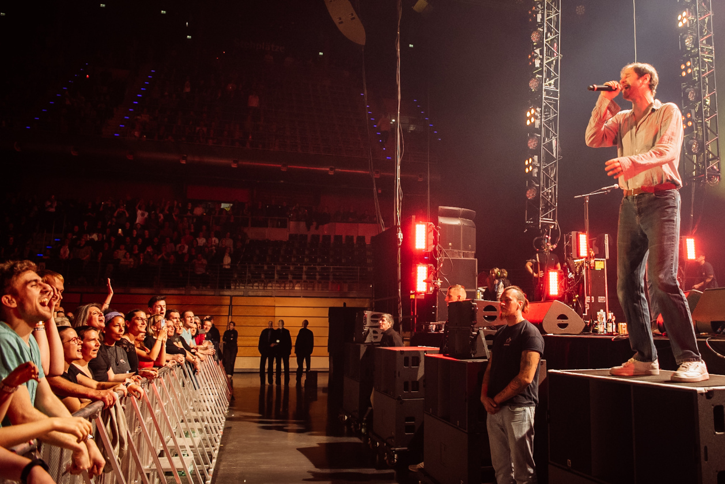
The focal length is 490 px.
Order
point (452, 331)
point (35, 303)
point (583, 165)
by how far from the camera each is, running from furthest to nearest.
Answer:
point (583, 165), point (452, 331), point (35, 303)

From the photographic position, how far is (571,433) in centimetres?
276

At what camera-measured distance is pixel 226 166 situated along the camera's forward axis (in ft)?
56.3

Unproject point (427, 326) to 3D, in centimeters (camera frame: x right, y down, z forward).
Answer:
(114, 148, 858)

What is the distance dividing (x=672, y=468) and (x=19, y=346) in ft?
9.25

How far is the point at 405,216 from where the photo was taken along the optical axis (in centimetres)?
1856

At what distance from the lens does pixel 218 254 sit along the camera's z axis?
1566 centimetres

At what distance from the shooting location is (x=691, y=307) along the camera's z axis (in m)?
4.42

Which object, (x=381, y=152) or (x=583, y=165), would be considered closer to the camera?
(x=583, y=165)

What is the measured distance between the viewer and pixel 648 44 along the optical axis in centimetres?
1093

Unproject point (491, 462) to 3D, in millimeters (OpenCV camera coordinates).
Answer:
(989, 1686, 3773)

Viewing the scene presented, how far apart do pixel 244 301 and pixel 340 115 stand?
867 centimetres

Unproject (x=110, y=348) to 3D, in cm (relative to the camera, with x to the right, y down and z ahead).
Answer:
(-214, 91, 419)

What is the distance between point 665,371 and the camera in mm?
2840

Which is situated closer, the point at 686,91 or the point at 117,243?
the point at 686,91

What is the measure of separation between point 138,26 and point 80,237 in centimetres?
973

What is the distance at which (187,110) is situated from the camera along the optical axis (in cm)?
1841

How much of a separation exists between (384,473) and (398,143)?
17.4 ft

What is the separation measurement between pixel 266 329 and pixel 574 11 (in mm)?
11277

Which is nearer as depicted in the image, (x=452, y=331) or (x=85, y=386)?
(x=85, y=386)

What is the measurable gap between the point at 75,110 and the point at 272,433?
15.4 metres

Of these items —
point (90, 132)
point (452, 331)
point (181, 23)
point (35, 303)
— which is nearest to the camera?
point (35, 303)

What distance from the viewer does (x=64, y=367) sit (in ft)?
10.1
